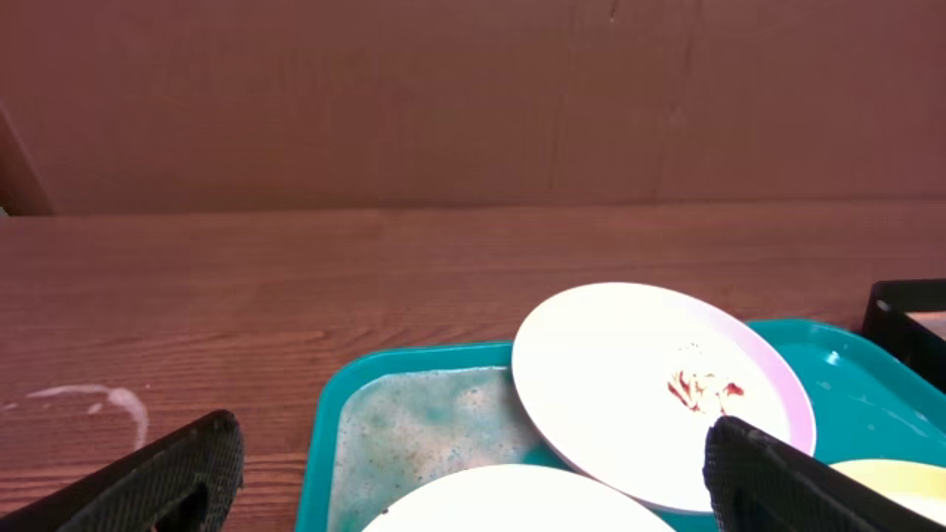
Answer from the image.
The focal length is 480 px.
1. Depth estimate for the white plate at (497, 497), please.
Options: 21.0cm | 10.0cm
21.0cm
2. Depth estimate for the teal tray at (878, 405), please.
Options: 260.2cm | 65.6cm | 130.6cm | 32.9cm
32.9cm
3. Determine the left-right offset of the white plate at (497, 497) from the fingertips. Report lengths in cm.
1.0cm to the right
4. How far left/right must the TCP travel to sit in line with the teal tray at (878, 405)?
Options: 28.0cm to the right | 28.0cm to the left
28.0cm to the right
5. How much up-down offset separates the white plate at (497, 497) from the TCP's approach line in the tool frame?
Options: 11.1cm down | 11.1cm up
11.1cm down
